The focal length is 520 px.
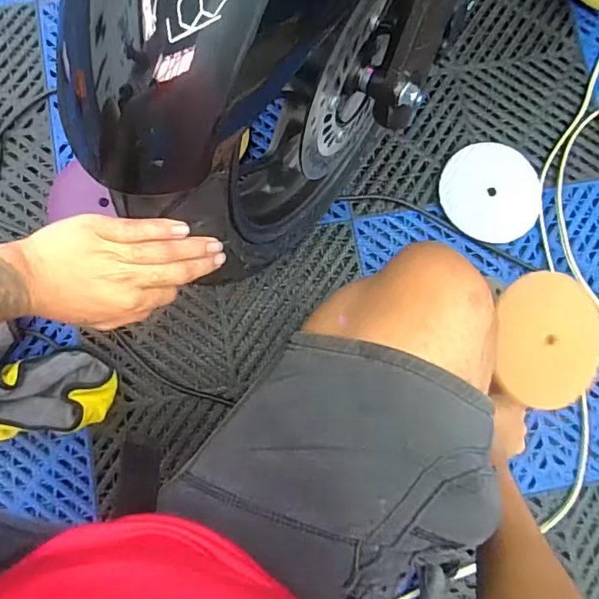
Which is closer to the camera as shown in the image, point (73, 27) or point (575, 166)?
point (73, 27)

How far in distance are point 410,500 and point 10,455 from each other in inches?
21.91

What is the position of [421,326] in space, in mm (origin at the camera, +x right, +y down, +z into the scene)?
(92, 17, 420)

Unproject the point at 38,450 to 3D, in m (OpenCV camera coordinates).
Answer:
(-0.351, 0.196, 0.702)

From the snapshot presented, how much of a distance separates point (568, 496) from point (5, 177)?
0.89 metres

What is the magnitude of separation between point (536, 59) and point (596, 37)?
0.10 meters

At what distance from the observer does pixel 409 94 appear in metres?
0.47

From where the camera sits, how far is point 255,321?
73.5cm

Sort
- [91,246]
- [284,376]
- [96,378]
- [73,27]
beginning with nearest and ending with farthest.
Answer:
[73,27] → [91,246] → [284,376] → [96,378]

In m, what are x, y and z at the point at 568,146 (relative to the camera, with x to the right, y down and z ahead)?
(0.395, -0.232, 0.787)

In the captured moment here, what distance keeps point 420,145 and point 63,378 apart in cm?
59.7

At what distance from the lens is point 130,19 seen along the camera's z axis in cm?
28.1

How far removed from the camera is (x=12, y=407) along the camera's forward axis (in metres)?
0.66

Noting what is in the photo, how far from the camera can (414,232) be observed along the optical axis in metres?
0.76

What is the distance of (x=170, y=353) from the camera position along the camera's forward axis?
2.370ft

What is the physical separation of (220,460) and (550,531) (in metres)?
0.55

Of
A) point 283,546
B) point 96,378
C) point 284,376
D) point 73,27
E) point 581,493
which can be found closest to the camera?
point 73,27

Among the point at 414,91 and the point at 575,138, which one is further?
the point at 575,138

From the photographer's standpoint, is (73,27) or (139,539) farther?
(139,539)

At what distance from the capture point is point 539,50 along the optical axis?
792mm

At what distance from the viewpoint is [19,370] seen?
670 mm

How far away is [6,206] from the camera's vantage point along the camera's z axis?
699 millimetres
